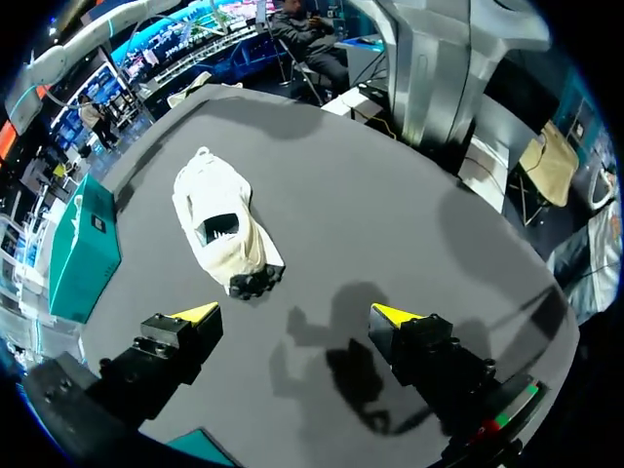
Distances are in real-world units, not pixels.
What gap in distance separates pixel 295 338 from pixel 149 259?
32.8 centimetres

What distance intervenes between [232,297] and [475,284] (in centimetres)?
35.8

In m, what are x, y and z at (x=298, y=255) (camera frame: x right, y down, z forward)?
(-0.010, 0.031, 0.286)

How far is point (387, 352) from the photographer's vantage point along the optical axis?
3.36 inches

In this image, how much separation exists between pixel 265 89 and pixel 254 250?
8.243 feet

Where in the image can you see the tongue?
(213, 200)

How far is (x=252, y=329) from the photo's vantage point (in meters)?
0.251

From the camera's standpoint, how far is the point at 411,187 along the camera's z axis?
0.988 ft

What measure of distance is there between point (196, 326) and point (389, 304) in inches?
9.05

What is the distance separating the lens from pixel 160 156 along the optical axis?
483 mm

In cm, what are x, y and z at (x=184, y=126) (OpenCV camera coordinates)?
(-40.5, -35.9, 53.3)

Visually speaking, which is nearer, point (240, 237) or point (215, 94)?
point (240, 237)

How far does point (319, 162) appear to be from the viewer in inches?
13.81

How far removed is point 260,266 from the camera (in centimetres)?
23.1

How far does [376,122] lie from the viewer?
2.364 ft

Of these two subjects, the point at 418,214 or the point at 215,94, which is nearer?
the point at 418,214

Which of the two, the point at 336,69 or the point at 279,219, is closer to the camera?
the point at 279,219

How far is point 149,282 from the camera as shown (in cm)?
30.7
